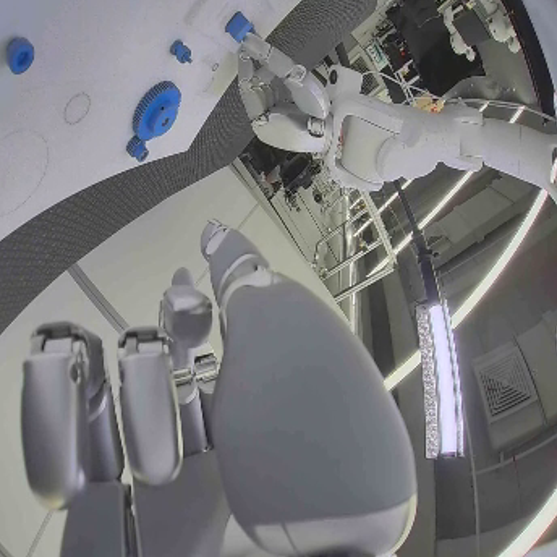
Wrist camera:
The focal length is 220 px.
How far back from the lens is the point at column 161, row 93? Roughly is fine. Don't use digits.
Answer: Eighteen centimetres
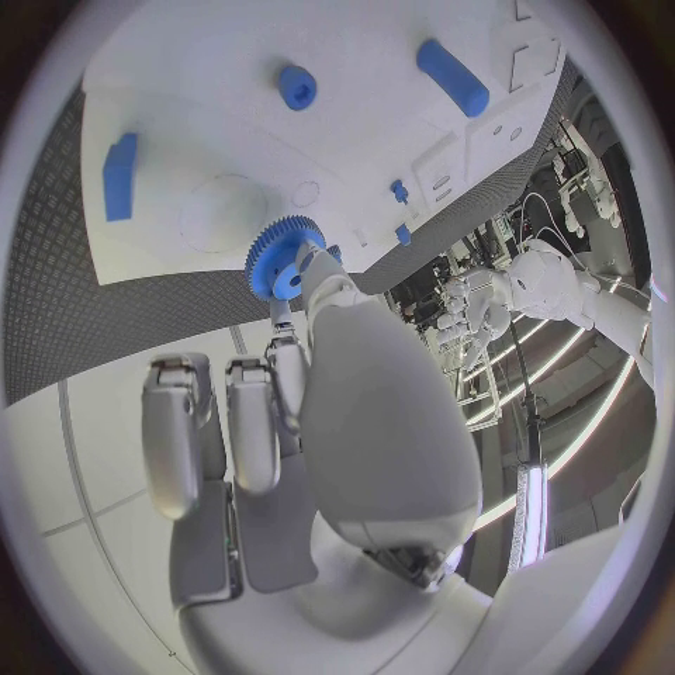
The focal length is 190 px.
How far back from the lens is the point at column 407, row 238? Roughly is fine. Don't use digits.
Answer: Twenty-six centimetres
